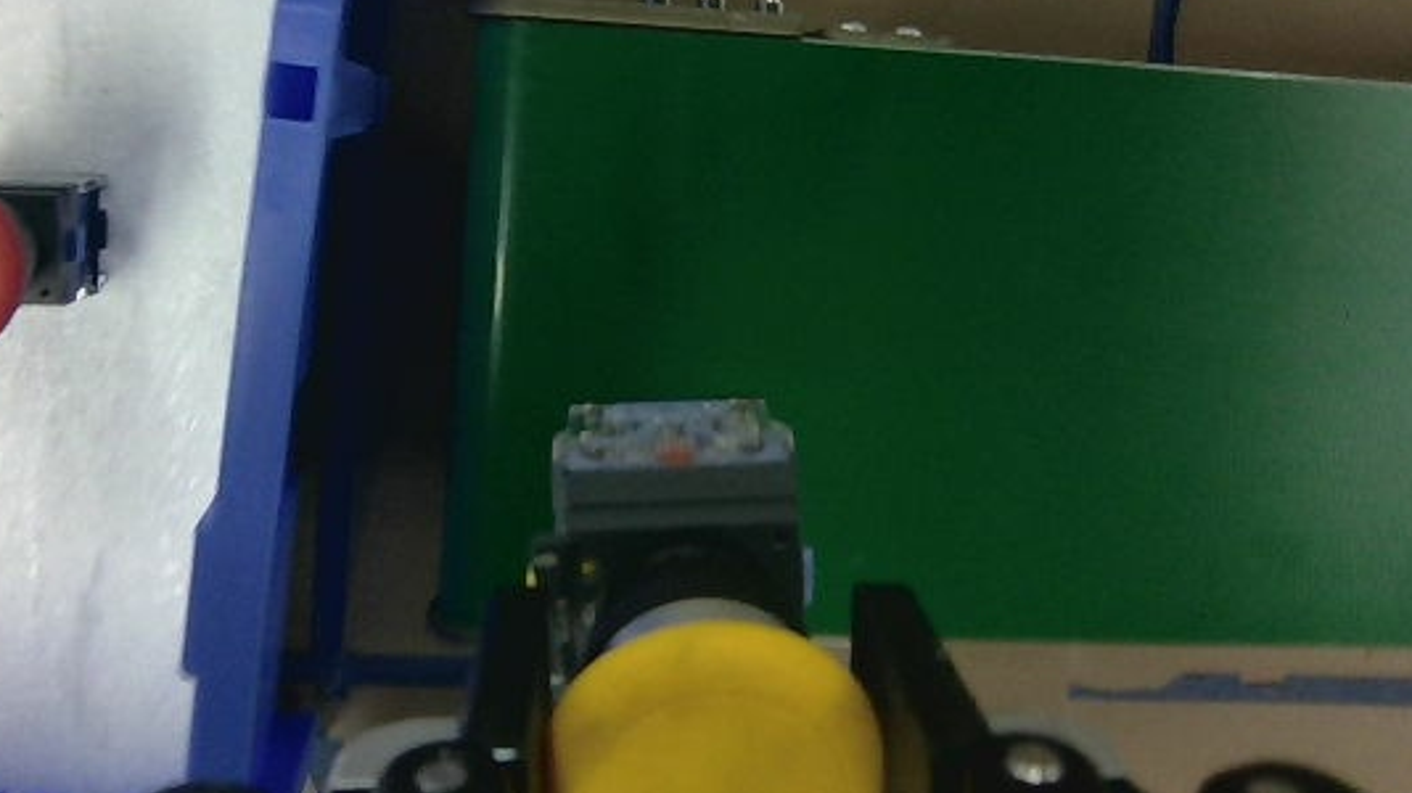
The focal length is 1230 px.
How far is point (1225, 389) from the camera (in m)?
0.32
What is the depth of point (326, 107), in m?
0.22
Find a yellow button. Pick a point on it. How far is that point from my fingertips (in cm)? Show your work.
Where the fingertips would meet: pixel (697, 663), depth ≈ 16.0 cm
Yellow button: pixel (715, 736), depth ≈ 12.5 cm
Ahead = object depth - fingertip depth = 12.5 - 16.0 = -3.5 cm
Right of the fingertips ≈ -0.1 cm
Down from the fingertips ≈ -0.5 cm
Total distance = √(ahead² + right² + down²) = √((-3.5)² + (-0.1)² + (-0.5)²) = 3.5 cm
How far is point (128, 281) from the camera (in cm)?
32.5
